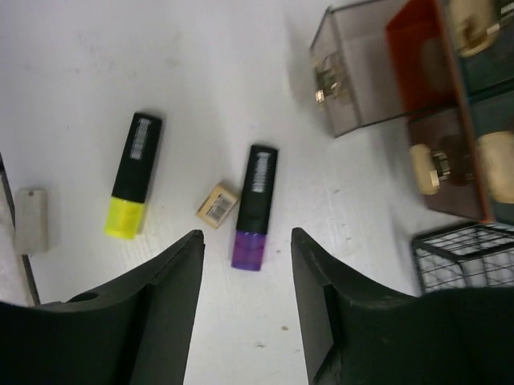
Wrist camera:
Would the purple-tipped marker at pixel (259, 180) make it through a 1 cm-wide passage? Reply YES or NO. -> NO
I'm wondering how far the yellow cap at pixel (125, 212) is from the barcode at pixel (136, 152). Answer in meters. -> 0.050
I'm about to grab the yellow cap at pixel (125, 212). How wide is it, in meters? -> 0.025
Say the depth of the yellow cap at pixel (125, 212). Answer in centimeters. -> 25.9
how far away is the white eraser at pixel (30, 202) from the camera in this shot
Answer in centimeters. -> 26.0
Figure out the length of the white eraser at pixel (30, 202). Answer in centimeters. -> 5.5
